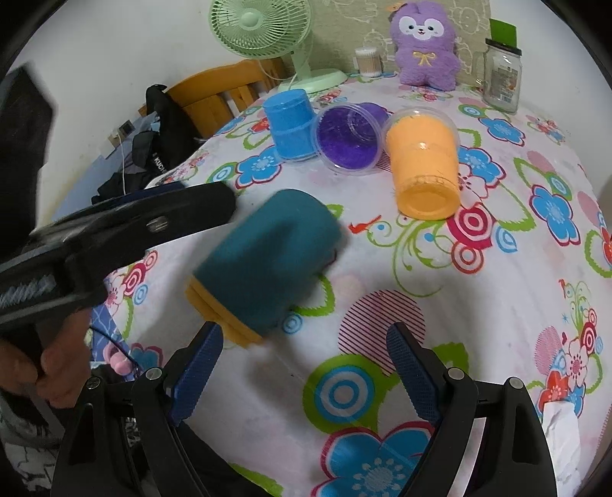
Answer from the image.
### Locate the flowered tablecloth and estimate the distance from the camera (inches). Format: JSON
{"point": [477, 306], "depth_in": 5.2}

### Depth comparison between pixel (197,427) and pixel (333,153): which is farther? Format: JSON
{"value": "pixel (333,153)"}

### So how far away from us is the purple cup in this picture? In inches, please. Format: JSON
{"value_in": 9.7}

### Locate a teal cup and estimate the distance from the camera (inches). Format: JSON
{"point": [264, 260], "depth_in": 5.7}

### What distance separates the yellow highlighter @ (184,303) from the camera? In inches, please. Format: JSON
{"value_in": null}

